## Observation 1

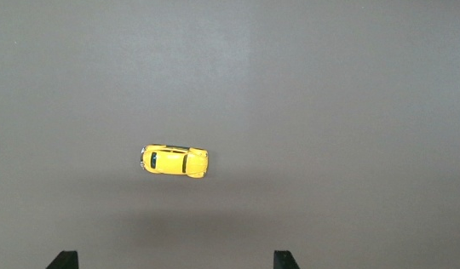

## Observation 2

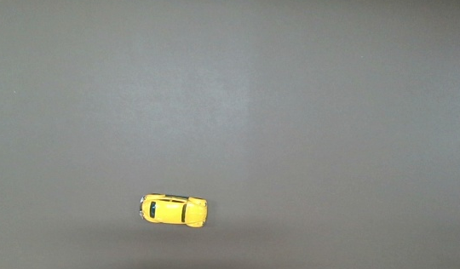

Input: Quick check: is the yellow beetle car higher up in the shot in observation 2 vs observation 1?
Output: No
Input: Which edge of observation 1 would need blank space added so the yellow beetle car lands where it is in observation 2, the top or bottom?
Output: Top
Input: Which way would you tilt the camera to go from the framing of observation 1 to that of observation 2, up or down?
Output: Up
